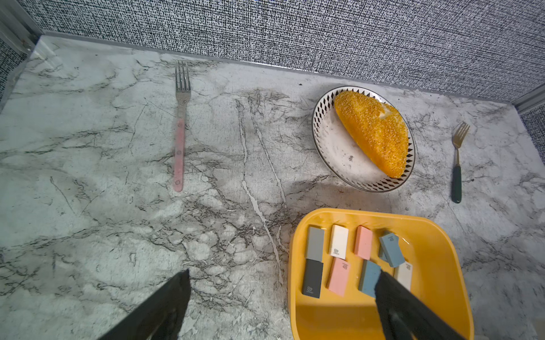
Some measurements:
The camera is separated from the patterned plate at x=345, y=158 by 35 centimetres.
The horizontal offset in the image from the tool tip to the patterned plate at x=345, y=158 is 12 centimetres to the right.
